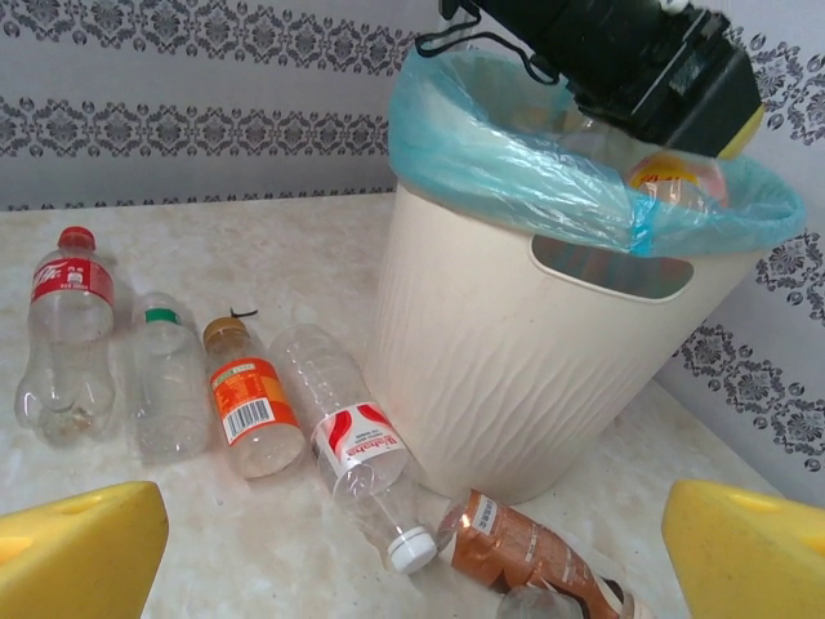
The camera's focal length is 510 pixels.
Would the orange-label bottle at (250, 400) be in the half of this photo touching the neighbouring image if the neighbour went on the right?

no

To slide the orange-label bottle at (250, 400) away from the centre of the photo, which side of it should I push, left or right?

right

